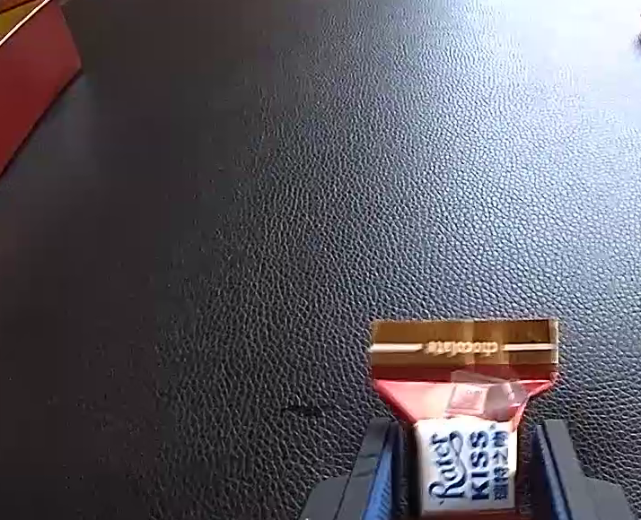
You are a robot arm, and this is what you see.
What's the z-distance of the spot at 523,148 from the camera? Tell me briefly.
The camera is 19.1 centimeters from the spot at 523,148.

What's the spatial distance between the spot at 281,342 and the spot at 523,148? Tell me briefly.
Estimated: 11.3 centimeters.

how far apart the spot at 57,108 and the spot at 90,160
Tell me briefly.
Somewhere around 8.1 centimeters.

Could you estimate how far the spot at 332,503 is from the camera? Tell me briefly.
It's roughly 8.6 centimeters from the lens.

